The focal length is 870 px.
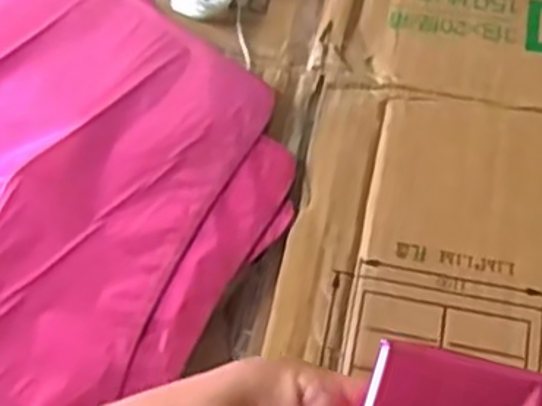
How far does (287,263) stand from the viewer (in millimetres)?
356

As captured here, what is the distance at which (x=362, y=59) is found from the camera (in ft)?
1.32

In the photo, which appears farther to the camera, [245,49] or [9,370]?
[245,49]

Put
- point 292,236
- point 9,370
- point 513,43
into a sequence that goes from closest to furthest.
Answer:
1. point 9,370
2. point 292,236
3. point 513,43

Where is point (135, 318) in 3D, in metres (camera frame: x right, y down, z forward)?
(-0.052, 0.044, 0.339)

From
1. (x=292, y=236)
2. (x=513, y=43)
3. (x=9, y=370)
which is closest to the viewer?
(x=9, y=370)

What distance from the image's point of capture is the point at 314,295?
1.145ft

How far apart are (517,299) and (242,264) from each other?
110mm

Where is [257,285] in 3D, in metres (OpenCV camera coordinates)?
(-0.006, 0.033, 0.354)

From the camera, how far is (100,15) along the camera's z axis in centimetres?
41.0

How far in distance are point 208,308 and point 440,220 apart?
0.333 feet

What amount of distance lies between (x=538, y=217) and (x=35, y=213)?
0.677 feet

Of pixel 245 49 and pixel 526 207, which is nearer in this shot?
pixel 526 207

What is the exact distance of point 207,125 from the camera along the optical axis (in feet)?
1.24

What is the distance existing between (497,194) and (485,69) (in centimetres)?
6.5

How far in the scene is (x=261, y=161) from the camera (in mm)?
374

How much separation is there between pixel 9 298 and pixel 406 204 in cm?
16.3

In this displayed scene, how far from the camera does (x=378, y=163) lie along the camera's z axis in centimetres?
37.5

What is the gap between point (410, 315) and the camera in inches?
13.55

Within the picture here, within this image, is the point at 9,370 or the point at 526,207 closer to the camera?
the point at 9,370

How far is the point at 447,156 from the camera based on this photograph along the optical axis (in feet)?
1.23

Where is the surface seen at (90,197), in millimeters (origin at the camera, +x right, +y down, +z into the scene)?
(-75, -3, 364)

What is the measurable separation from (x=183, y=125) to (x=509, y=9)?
6.62 inches
